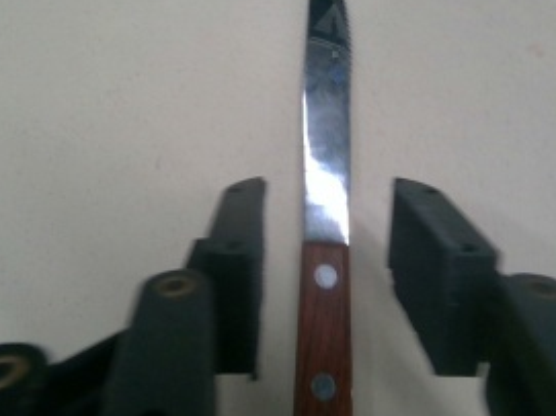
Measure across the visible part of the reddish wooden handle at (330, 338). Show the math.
Actual size ~ 1.1 cm
Opposite edges: (298, 338), (349, 338)
Size in the image = 349 - 298 = 51 px
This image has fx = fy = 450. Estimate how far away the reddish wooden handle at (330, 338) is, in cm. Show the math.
Depth = focal length * actual size / size in the image = 450 * 1.1 / 51 = 9.7 cm
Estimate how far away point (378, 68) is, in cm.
14.8
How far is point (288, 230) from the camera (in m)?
0.127
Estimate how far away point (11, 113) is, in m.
0.156
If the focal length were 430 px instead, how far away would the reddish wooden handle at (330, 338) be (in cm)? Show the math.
Depth = focal length * actual size / size in the image = 430 * 1.1 / 51 = 9.3 cm
